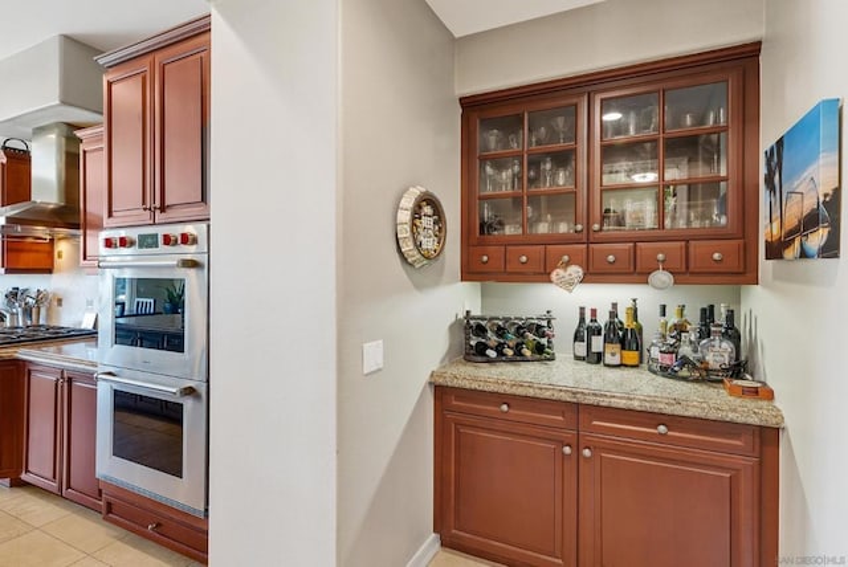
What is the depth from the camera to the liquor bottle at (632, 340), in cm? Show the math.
Opposite edges: (631, 306), (631, 366)
Physical size across the line of sight ≈ 32.1 cm
Apparent size = 366 - 306 = 60 px
Focal length ≈ 420 px
Distance from the camera = focal length · physical size / apparent size = 420 · 32.1 / 60 = 224.7 cm
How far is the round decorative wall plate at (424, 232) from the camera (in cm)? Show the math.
Opposite edges: (419, 186), (419, 268)
Physical size across the line of sight ≈ 37.8 cm
Apparent size = 268 - 186 = 82 px
Distance from the camera = focal length · physical size / apparent size = 420 · 37.8 / 82 = 193.6 cm
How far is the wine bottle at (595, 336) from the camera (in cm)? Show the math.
Opposite edges: (595, 308), (594, 364)
Physical size across the line of sight ≈ 30.4 cm
Apparent size = √((595 - 594)² + (364 - 308)²) = 56 px
Distance from the camera = focal length · physical size / apparent size = 420 · 30.4 / 56 = 228.0 cm
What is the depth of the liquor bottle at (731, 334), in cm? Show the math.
Opposite edges: (727, 308), (737, 361)
Physical size across the line of sight ≈ 25.1 cm
Apparent size = √((737 - 727)² + (361 - 308)²) = 54 px
Distance from the camera = focal length · physical size / apparent size = 420 · 25.1 / 54 = 195.2 cm
